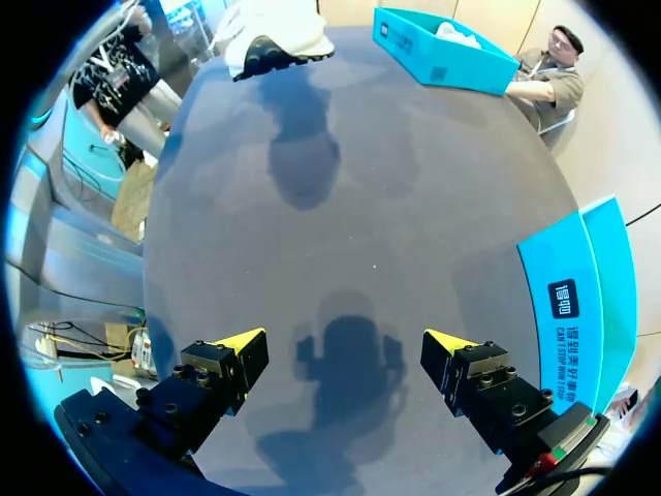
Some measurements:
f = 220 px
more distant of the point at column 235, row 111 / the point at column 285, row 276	point at column 235, row 111
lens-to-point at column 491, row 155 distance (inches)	13
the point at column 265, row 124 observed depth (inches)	13
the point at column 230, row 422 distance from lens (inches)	8
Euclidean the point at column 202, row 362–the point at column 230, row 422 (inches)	11
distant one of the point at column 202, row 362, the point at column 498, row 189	point at column 498, row 189
